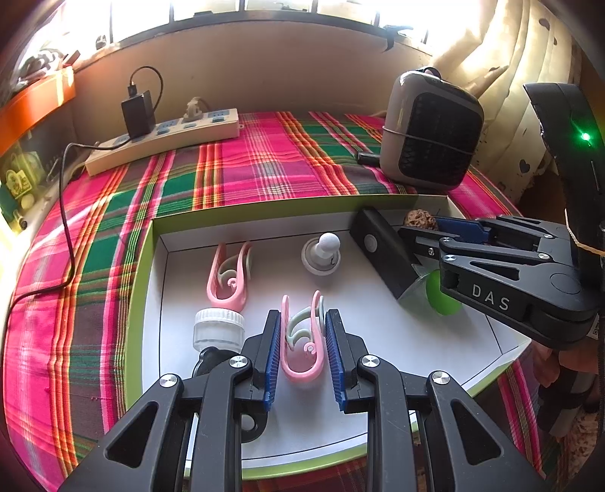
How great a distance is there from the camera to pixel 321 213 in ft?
0.530

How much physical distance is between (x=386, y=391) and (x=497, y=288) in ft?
0.199

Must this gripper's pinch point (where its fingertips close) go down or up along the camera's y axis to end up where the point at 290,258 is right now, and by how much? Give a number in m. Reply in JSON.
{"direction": "up", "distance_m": 0.034}

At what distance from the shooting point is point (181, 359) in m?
0.110

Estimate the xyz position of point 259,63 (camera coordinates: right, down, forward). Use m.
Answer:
(-0.082, -0.367, 0.324)

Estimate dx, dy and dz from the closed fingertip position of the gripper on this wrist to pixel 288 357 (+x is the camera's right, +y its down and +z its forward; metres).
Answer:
(-0.007, 0.014, -0.024)

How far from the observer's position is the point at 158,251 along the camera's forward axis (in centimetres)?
13.7

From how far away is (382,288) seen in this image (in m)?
0.153

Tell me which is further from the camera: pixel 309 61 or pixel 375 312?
pixel 309 61

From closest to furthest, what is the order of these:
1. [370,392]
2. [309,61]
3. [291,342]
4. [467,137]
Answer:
1. [370,392]
2. [291,342]
3. [467,137]
4. [309,61]

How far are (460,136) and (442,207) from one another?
0.093 m

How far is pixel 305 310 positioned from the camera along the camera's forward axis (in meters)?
0.124

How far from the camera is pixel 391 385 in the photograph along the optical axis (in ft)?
0.207

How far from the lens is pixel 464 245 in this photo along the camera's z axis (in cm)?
10.3

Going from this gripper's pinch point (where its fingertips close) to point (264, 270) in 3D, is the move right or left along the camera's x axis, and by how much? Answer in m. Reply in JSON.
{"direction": "left", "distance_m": 0.025}

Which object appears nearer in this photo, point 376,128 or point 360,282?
point 360,282

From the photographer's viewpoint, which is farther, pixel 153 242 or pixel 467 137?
pixel 467 137

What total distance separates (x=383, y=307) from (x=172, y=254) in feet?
0.504

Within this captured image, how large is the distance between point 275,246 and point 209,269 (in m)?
0.049

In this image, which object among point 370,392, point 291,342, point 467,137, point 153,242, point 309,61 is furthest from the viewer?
point 309,61

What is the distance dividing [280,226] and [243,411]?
121mm

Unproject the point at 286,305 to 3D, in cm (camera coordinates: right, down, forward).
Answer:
(-0.9, 2.7, 12.9)

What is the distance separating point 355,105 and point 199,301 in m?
0.496

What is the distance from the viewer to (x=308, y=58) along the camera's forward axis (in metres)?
0.331

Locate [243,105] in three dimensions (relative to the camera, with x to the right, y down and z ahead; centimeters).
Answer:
(-11.7, -30.1, 38.1)

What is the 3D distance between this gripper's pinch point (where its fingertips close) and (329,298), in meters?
0.024

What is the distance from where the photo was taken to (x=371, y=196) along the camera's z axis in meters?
0.161
